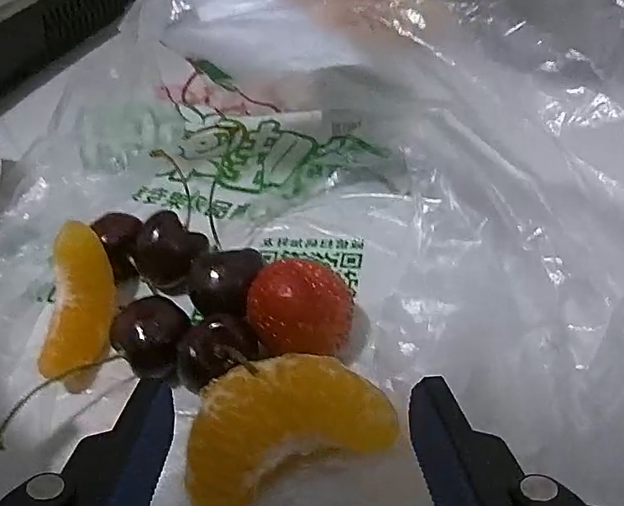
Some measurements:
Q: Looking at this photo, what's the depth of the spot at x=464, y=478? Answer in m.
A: Approximately 0.080 metres.
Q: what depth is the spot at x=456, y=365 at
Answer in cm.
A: I'd estimate 15.0 centimetres.
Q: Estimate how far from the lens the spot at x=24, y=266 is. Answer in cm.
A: The depth is 21.5 centimetres.
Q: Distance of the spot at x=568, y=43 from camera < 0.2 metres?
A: Yes
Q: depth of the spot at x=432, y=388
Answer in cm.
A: Depth: 10.9 centimetres.
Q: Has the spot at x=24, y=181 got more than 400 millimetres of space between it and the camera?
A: No
